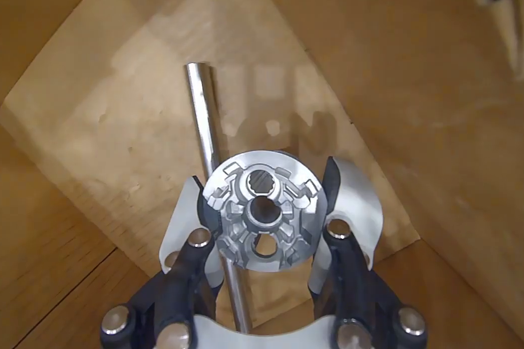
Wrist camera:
the round machined metal disc est. width: 4.7 centimetres
nearest pick (the round machined metal disc, the thin steel rod): The round machined metal disc
